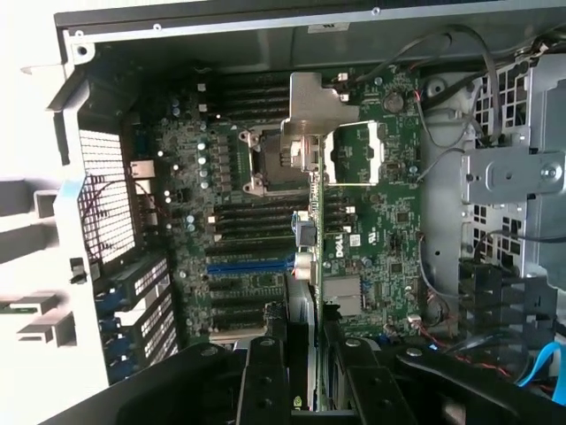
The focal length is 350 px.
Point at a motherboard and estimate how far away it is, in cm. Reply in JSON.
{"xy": [240, 201], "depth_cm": 38.5}
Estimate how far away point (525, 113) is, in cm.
30.2
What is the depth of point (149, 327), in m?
0.33
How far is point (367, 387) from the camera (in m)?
0.08
